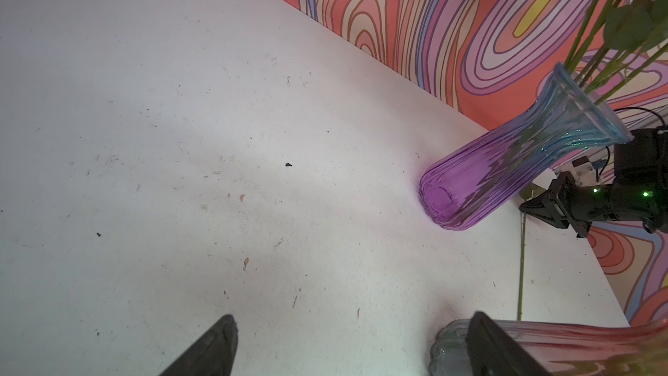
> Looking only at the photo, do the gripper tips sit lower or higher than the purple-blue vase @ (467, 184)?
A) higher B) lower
B
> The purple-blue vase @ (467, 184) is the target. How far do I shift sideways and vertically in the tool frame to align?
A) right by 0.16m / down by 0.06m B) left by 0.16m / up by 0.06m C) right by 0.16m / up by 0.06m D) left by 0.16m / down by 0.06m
A
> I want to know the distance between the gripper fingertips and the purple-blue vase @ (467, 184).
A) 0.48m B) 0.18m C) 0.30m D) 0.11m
C
